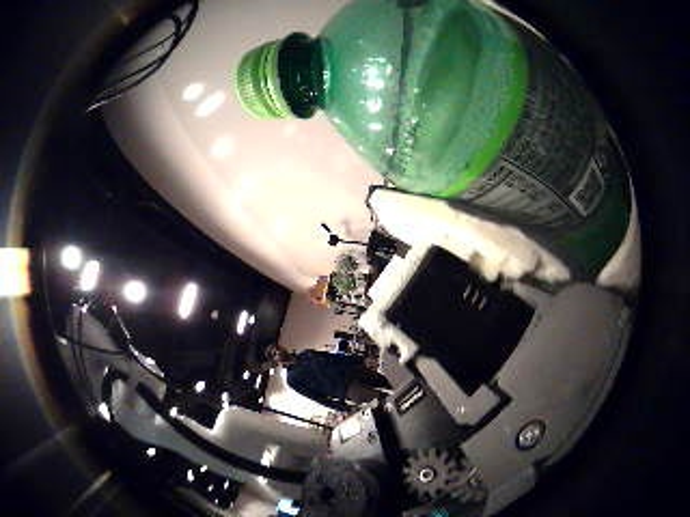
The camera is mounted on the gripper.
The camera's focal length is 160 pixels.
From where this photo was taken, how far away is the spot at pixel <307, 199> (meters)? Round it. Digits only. 1.20
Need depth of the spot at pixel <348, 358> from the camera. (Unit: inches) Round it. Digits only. 62
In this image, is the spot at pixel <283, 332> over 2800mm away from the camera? Yep
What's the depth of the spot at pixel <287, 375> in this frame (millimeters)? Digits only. 1337
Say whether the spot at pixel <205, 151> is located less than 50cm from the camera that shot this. Nope
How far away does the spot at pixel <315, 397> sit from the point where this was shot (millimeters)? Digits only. 1216
